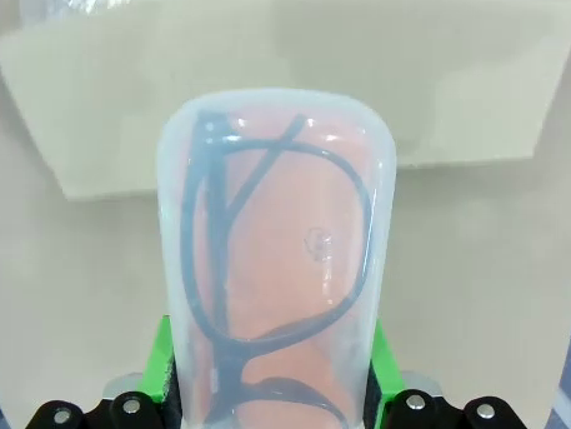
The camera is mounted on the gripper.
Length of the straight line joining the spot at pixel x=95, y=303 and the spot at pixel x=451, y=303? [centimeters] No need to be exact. 30
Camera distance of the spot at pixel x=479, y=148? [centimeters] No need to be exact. 29
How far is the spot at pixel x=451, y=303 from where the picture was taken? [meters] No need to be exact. 0.36
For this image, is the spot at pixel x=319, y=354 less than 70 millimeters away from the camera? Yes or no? No
